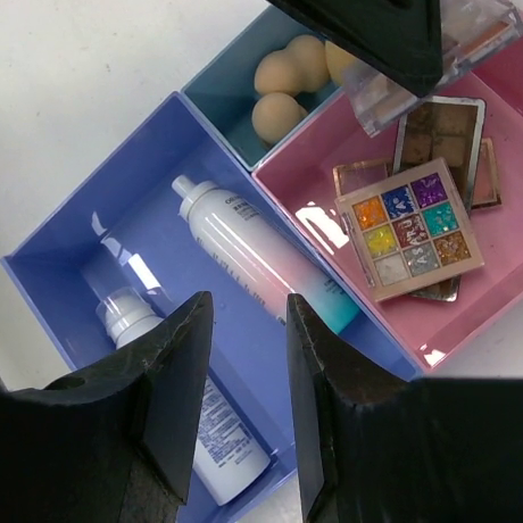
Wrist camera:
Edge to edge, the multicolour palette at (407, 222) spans 68 mm.
